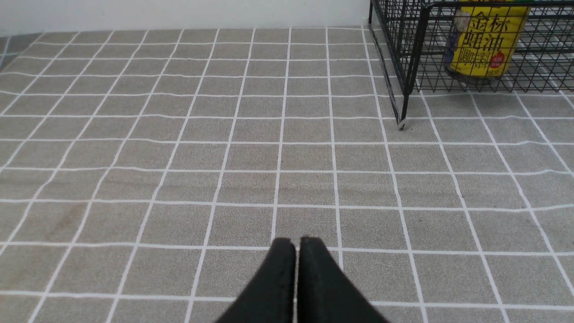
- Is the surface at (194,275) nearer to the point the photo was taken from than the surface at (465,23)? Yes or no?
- yes
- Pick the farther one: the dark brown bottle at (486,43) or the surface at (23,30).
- The surface at (23,30) sits farther back.
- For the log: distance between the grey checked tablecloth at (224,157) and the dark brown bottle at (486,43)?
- Around 24.0 cm, point to point.
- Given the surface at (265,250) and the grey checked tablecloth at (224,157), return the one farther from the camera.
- The grey checked tablecloth at (224,157), it's more distant.
